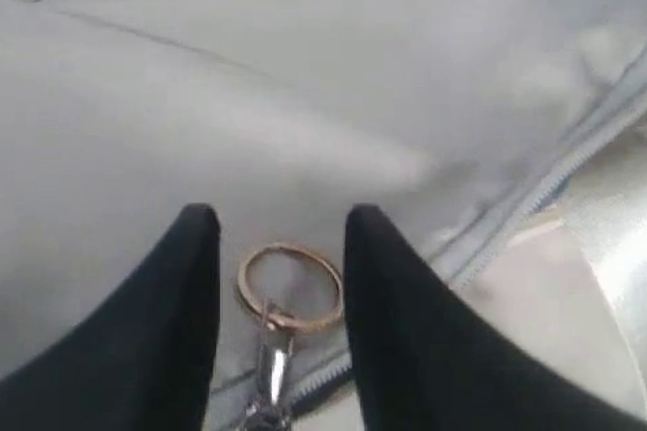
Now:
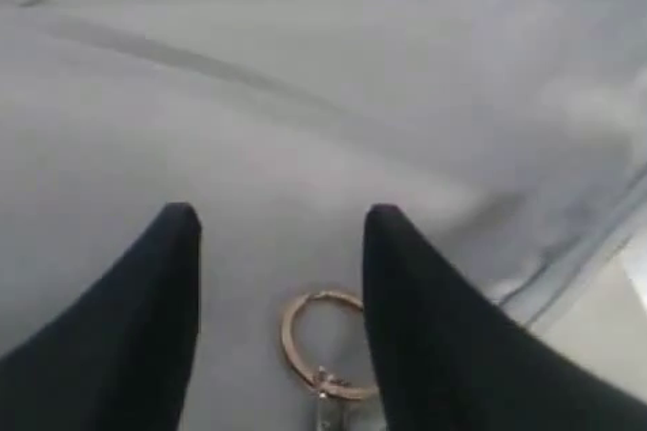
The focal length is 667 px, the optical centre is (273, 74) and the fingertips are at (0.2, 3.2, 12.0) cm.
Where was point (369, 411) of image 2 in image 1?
[316, 345]
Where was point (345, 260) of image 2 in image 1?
[309, 223]
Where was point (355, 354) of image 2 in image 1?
[306, 294]
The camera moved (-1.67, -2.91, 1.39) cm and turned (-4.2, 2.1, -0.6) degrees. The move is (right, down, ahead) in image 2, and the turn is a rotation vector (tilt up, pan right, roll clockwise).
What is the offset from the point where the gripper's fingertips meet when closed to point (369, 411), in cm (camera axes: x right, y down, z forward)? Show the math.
Same point in image 1: (316, 345)
Lens distortion: small
Without the rotation = (316, 345) rotated by (4.2, -2.1, 0.6) degrees = (288, 289)
Disparity in y = 289 − 411 = -122 px
Pixels from centre = 289 − 74 = 215 px
Depth = (focal length × move down − pixels from centre × move ahead) ÷ disparity = (667 × (-2.91) − 215 × 1.39) ÷ (-122) = (-1940.97 − 298.85) ÷ (-122) = -2239.82 ÷ (-122) = 18.4 cm
Right of the camera = (x − centre x) × depth ÷ focal length = (369 − 273) × 18.4 ÷ 667 = 2.6 cm
Down from the camera = (y − centre y) × depth ÷ focal length = (411 − 74) × 18.4 ÷ 667 = 9.3 cm
From the fingertips = (right, down, depth) − fingertips = (2.6, 9.3, 18.4) − (0.2, 3.2, 12.0) = (2.4, 6.1, 6.4) cm
Between the fingers? no
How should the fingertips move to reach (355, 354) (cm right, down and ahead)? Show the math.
Same point in image 1: (306, 294)
Lens distortion: small
Without the rotation = (306, 294) rotated by (4.2, -2.1, 0.6) degrees = (279, 241)
Disparity in y = 241 − 354 = -113 px
Pixels from centre = 241 − 74 = 167 px
Depth = (focal length × move down − pixels from centre × move ahead) ÷ disparity = (667 × (-2.91) − 167 × 1.39) ÷ (-113) = (-1940.97 − 232.13) ÷ (-113) = -2173.1 ÷ (-113) = 19.2 cm
Right of the camera = (x − centre x) × depth ÷ focal length = (355 − 273) × 19.2 ÷ 667 = 2.4 cm
Down from the camera = (y − centre y) × depth ÷ focal length = (354 − 74) × 19.2 ÷ 667 = 8.1 cm
From the fingertips = (right, down, depth) − fingertips = (2.4, 8.1, 19.2) − (0.2, 3.2, 12.0) = (2.2, 4.9, 7.2) cm
Between the fingers? no
